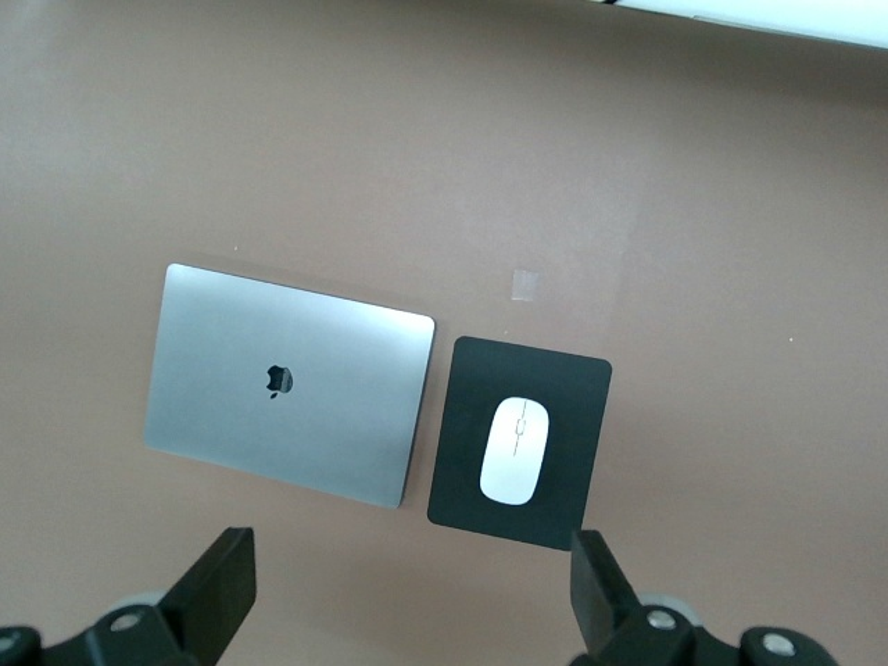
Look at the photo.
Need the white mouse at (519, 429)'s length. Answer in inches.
~4.5 inches
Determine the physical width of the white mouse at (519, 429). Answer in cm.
~5.9 centimeters
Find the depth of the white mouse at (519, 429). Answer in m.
~0.558 meters
